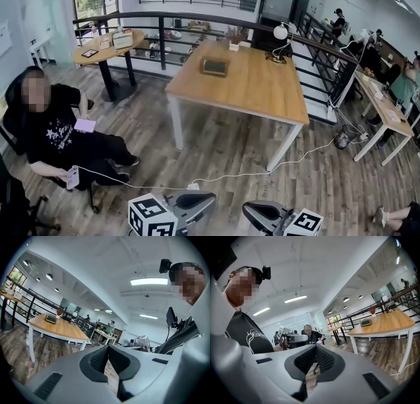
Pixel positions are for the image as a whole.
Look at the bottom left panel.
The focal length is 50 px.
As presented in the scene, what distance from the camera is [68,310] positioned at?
6101mm

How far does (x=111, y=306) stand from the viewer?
9.613 ft

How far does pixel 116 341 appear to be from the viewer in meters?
5.356

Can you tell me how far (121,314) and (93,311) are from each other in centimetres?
488.5

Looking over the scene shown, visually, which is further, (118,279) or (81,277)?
(118,279)

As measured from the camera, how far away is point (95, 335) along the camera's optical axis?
409.0cm

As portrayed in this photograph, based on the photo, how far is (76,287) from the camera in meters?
4.597

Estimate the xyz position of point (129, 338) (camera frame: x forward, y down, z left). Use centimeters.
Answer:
(466.0, 186.2, -231.8)

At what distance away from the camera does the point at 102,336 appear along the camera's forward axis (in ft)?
14.786

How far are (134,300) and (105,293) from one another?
2.263m

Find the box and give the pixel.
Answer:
[51, 318]

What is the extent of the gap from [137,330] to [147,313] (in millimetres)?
1893

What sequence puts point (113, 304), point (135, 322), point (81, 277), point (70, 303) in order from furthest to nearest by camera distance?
point (70, 303) > point (135, 322) > point (113, 304) > point (81, 277)

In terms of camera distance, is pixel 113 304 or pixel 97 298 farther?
pixel 113 304

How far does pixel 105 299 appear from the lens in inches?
98.20

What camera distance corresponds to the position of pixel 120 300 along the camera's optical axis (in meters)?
3.428

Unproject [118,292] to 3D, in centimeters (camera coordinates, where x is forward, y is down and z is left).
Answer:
(308.3, -187.6, -78.3)

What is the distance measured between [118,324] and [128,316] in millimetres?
1625
